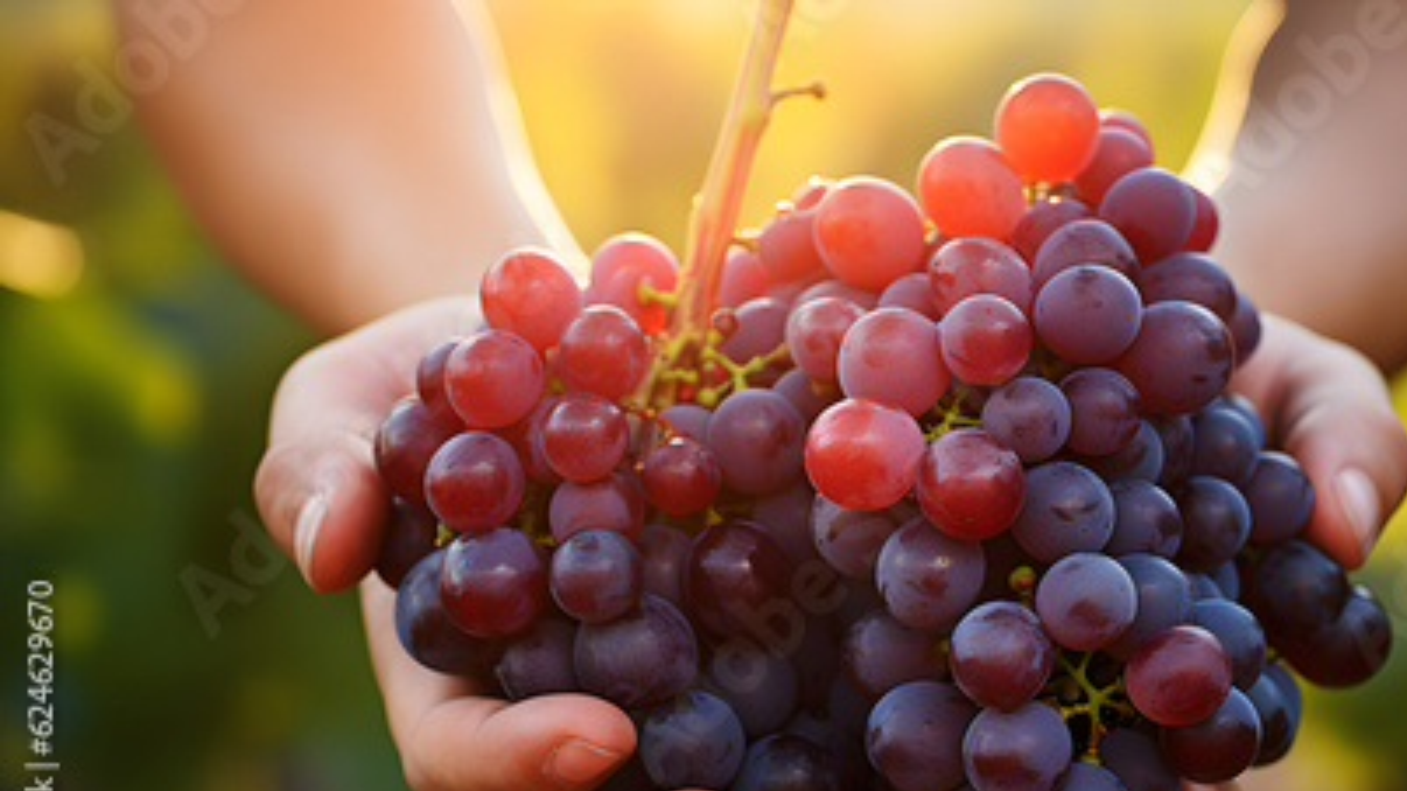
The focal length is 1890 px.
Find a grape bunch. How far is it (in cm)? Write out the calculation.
Position in the image: (887, 509)
Endpoints: (383, 481), (1384, 614)
Size in the image = sqrt((1384 - 383)^2 + (614 - 481)^2) = 1010 px
True size: about 18.0 cm
Depth = focal length * true size / size in the image = 1890 * 18.0 / 1010 = 33.7 cm
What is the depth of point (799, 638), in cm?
34.8
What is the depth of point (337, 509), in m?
0.35
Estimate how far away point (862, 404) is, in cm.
32.3
